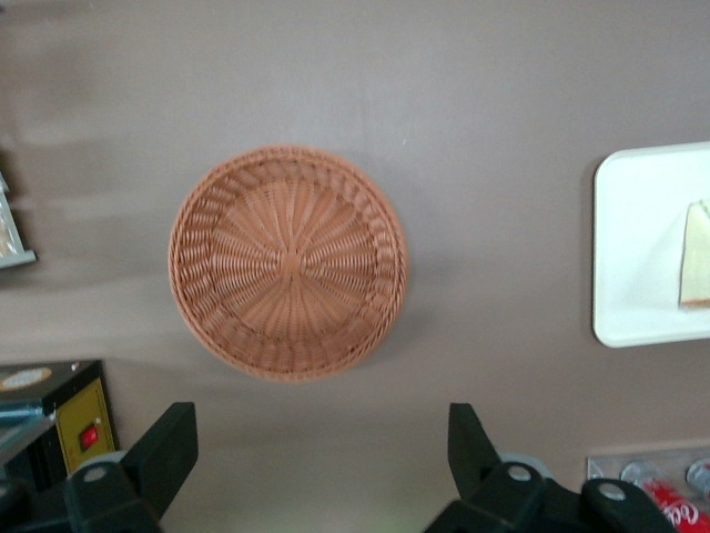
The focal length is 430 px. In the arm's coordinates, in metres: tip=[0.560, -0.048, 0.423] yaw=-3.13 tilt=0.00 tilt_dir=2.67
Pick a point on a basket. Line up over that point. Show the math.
Basket: pixel (290, 261)
Going straight down, the gripper lands at: (346, 260)
Error right in the picture: about -0.074 m
Error up in the picture: about 0.000 m
Picture right, in the arm's axes = (cos(yaw), sin(yaw)) = (cos(-3.13), sin(-3.13)) = (-1.000, -0.012)
Picture up, in the arm's axes = (-sin(yaw), cos(yaw)) = (0.012, -1.000)
Move = error right * picture right + error up * picture up = -0.074 * (-1.000, -0.012) + 0.000 * (0.012, -1.000) = (0.074, 0.001) m
New position = tip + move = (0.560, -0.048) + (0.074, 0.001) = (0.634, -0.047) m
Length of the move = sqrt(0.074^2 + 0.001^2) = 0.074 m
Lined up already (within 0.02 m)? 0.074 >= 0.02, so no
